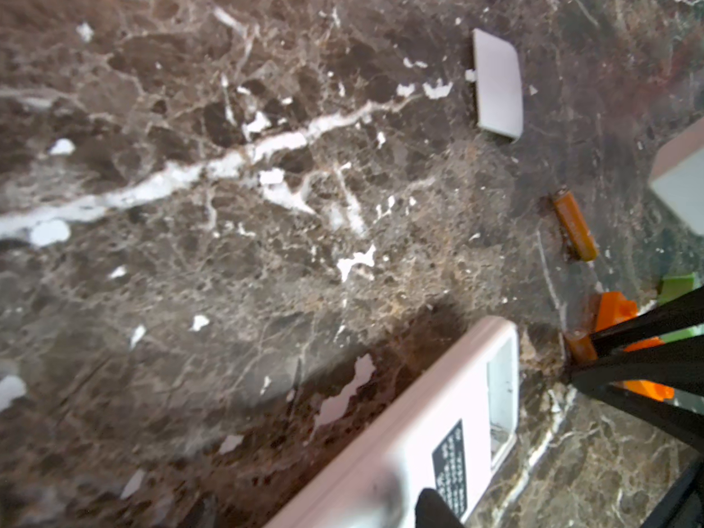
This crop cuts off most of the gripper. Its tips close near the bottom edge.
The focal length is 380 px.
How far forward must the end effector still travel before its fingertips come level with the detached white battery cover at (x=493, y=53)? Tell me briefly. Close to 160 mm.
Give me the in-plane correction for aiming the gripper at the detached white battery cover at (x=493, y=53). Answer in a sentence. That's 94 mm right and 103 mm up.
